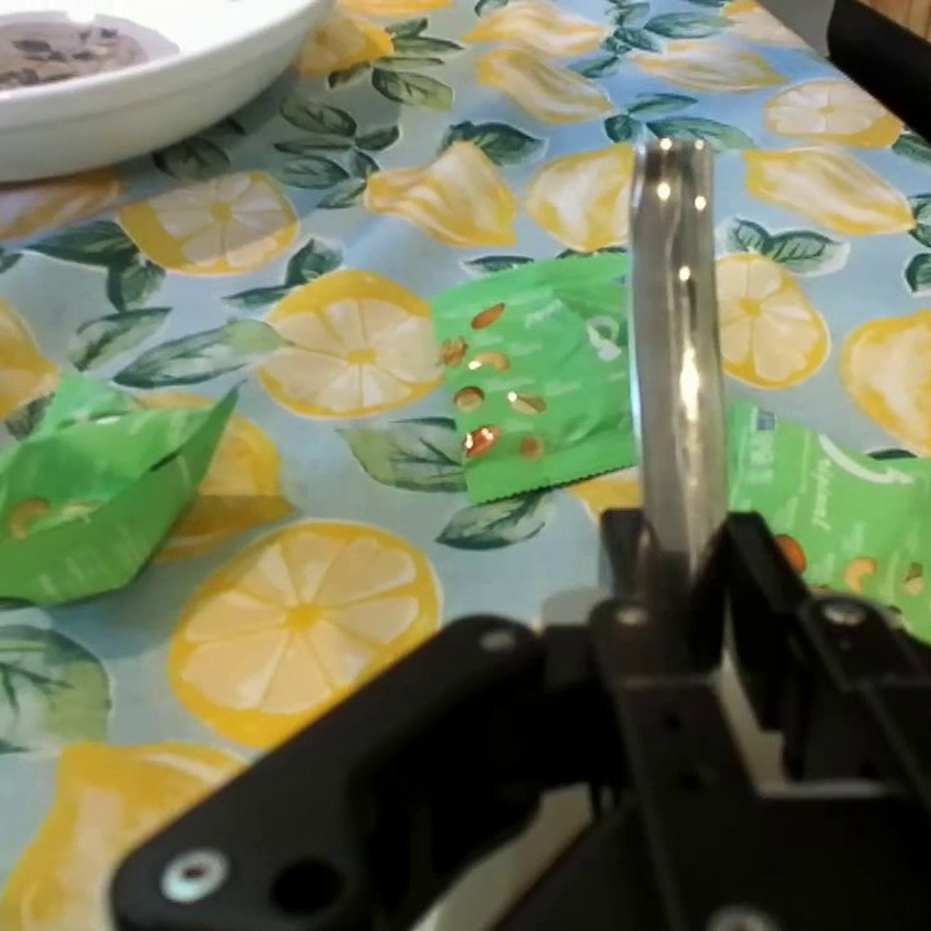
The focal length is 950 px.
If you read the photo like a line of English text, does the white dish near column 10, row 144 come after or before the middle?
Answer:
Before.
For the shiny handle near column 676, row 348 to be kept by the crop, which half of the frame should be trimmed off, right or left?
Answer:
Left.
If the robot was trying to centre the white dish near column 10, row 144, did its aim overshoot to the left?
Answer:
No.
